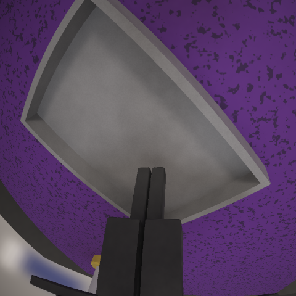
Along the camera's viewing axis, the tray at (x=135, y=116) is 0.120 m out.
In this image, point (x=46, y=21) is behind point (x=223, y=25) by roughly 0.023 m.
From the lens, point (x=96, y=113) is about 0.128 m away.
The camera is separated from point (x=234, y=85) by 0.093 m.
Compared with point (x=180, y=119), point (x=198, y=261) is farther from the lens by 0.118 m.
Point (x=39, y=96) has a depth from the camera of 0.127 m.
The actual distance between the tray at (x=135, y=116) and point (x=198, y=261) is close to 0.228 m.
